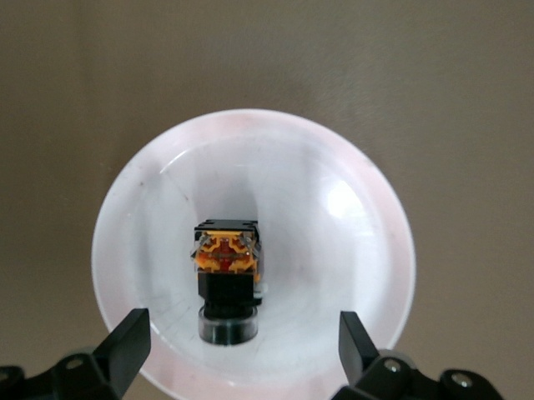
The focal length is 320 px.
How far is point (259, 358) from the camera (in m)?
0.21
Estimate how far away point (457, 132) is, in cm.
18.5
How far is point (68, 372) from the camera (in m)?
0.10
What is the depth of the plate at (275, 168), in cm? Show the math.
Real size ≈ 18.6 cm
Edge pixels: (92, 254), (413, 254)
Apparent size = 413 − 92 = 321 px
Depth = focal length × real size / apparent size = 320 × 18.6 / 321 = 18.5 cm
